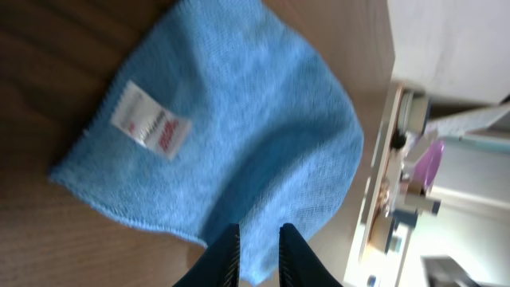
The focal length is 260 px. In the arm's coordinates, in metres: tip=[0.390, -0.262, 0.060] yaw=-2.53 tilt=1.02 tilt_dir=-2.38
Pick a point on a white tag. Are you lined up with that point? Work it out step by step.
White tag: pixel (158, 130)
Going straight down, the gripper lands at: (139, 187)
Error right in the image ≈ 0.013 m
Error up in the image ≈ 0.026 m
Image right, in the arm's axes = (cos(yaw), sin(yaw)) = (cos(-2.53), sin(-2.53)) = (-0.819, -0.574)
Image up, in the arm's axes = (-sin(yaw), cos(yaw)) = (0.574, -0.819)
Move = error right × image right + error up × image up = 0.013 × (-0.819, -0.574) + 0.026 × (0.574, -0.819) = (0.004, -0.029) m
Goal = tip + move = (0.390, -0.262) + (0.004, -0.029) = (0.394, -0.291) m
Length of the move = √(0.004² + (-0.029)²) = 0.029 m
Lined up (within 0.02 m)? 0.029 ≥ 0.02, so no
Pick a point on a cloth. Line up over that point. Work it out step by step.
Cloth: pixel (259, 171)
Going straight down, the gripper lands at: (139, 187)
Error right in the image ≈ 0.078 m
Error up in the image ≈ -0.016 m, after correcting for the viewing angle (in raw pixels, the point is above the landing spot)
Image right, in the arm's axes = (cos(yaw), sin(yaw)) = (cos(-2.53), sin(-2.53)) = (-0.819, -0.574)
Image up, in the arm's axes = (-sin(yaw), cos(yaw)) = (0.574, -0.819)
Move = error right × image right + error up × image up = 0.078 × (-0.819, -0.574) + (-0.016) × (0.574, -0.819) = (-0.073, -0.032) m
Goal = tip + move = (0.390, -0.262) + (-0.073, -0.032) = (0.317, -0.294) m
Length of the move = √((-0.073)² + (-0.032)²) = 0.080 m
Lined up before the move (within 0.02 m)? 0.080 ≥ 0.02, so no
